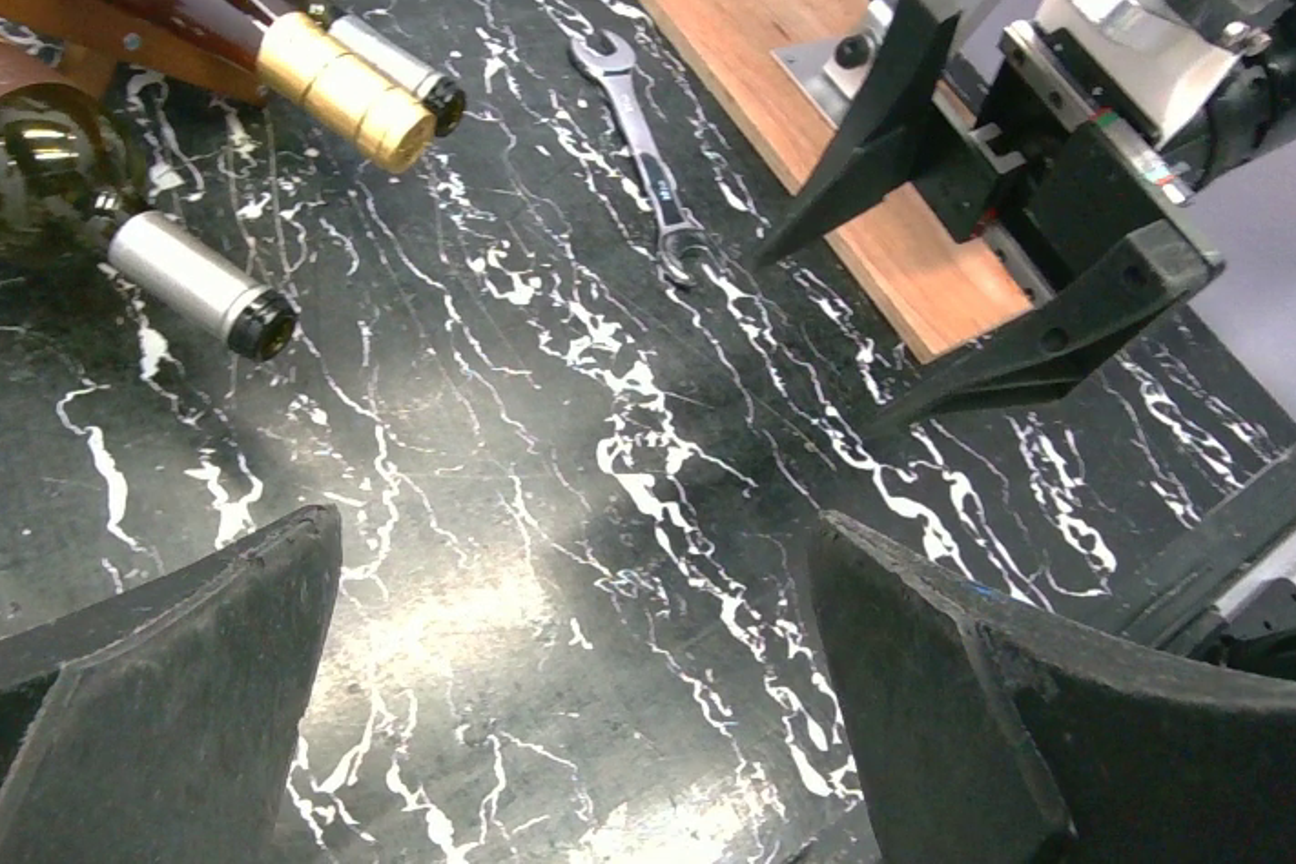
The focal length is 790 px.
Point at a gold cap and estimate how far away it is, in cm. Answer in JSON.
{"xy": [316, 72], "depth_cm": 28.7}
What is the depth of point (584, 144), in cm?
52.2
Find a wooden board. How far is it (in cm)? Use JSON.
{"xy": [937, 285], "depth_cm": 54.3}
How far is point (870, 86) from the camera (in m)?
0.291
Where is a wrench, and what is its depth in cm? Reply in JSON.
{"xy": [606, 66], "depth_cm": 55.8}
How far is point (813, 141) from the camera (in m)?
0.575
